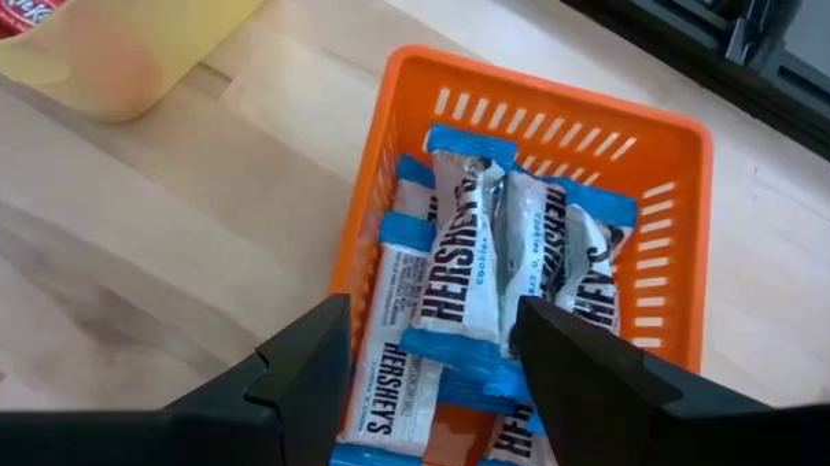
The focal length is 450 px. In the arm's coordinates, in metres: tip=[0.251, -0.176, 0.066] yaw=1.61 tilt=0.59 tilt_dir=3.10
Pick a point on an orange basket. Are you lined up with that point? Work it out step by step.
Orange basket: at (630, 148)
Where the gripper would land: (430, 327)
Gap right in the picture ≈ 0.075 m
Gap up in the picture ≈ 0.064 m
Picture right, in the arm's axes = (cos(yaw), sin(yaw)) = (cos(1.61), sin(1.61)) = (-0.039, 0.999)
Picture up, in the arm's axes = (-sin(yaw), cos(yaw)) = (-0.999, -0.039)
Move = gap right × picture right + gap up × picture up = 0.075 × (-0.039, 0.999) + 0.064 × (-0.999, -0.039) = (-0.067, 0.072) m
Goal = tip + move = (0.251, -0.176) + (-0.067, 0.072) = (0.184, -0.104) m
Distance to move = √((-0.067)² + 0.072²) = 0.098 m
Lined up (within 0.02 m)? 0.098 ≥ 0.02, so no
